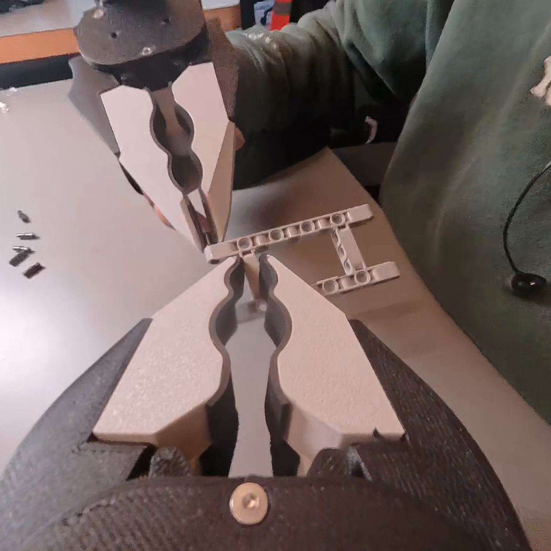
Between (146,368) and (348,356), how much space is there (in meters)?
0.05

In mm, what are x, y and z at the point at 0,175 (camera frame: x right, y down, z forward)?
(-322, -116, 348)

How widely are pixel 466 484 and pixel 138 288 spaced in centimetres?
24.5

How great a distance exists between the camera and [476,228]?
0.708 feet

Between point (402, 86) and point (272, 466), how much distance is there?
37.7cm

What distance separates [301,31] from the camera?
0.34 m

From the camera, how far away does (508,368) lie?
20.8 centimetres

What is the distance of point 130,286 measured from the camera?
25.2 centimetres

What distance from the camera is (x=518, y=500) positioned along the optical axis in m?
0.17

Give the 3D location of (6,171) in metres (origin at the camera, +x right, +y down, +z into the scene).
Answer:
(-0.319, -0.122, 0.353)

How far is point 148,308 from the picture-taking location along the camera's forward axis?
0.785ft

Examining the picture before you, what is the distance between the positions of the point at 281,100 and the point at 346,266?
0.24 meters

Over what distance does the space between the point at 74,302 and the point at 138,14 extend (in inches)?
7.84

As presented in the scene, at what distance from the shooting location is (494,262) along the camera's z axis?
0.681 ft

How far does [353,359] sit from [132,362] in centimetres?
5.7

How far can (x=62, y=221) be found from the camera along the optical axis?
301 mm

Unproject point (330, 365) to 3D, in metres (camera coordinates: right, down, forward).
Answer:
(0.014, 0.023, 0.080)

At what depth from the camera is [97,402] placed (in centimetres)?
6.6
